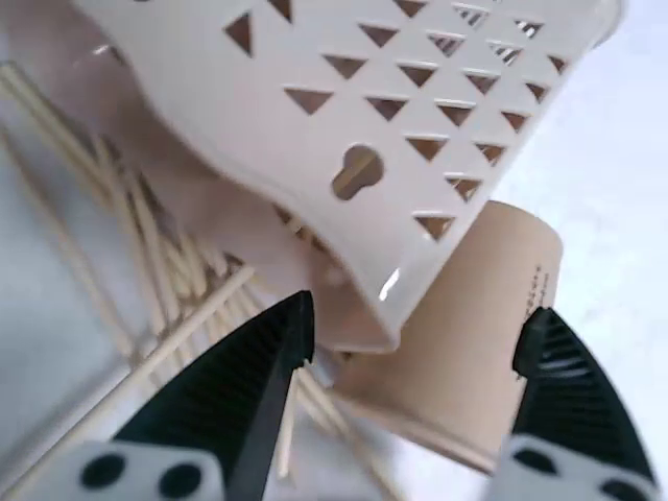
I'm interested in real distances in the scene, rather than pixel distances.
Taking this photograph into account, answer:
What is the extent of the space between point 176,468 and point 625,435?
0.074 m

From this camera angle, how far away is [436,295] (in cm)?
16.3

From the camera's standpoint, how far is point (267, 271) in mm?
200

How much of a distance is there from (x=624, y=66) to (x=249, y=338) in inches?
11.31

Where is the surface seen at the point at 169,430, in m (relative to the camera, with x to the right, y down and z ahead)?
(-0.031, 0.031, 0.083)

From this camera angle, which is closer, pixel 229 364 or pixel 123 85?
pixel 229 364

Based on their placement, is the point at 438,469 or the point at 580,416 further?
the point at 438,469

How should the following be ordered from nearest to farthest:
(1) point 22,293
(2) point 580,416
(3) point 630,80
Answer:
(2) point 580,416, (1) point 22,293, (3) point 630,80

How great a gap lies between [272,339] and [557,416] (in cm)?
6.3

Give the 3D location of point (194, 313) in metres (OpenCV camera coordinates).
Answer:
(-0.062, 0.026, 0.196)

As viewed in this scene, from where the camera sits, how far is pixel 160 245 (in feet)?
0.643

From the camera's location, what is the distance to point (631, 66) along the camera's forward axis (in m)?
0.284

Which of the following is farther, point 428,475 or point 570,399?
point 428,475

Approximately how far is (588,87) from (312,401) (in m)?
0.232

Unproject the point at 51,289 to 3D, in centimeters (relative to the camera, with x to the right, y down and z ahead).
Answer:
(-11.3, 1.5, 18.3)

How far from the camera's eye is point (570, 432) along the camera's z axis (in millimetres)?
80

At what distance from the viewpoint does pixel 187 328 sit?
0.194 m

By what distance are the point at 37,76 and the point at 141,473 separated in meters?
0.184

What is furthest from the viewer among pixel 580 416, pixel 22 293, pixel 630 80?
pixel 630 80

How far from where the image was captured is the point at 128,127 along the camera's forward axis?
0.645ft

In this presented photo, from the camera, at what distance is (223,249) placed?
20.1 cm

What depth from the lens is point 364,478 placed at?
0.206 meters

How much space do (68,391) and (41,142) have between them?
98mm
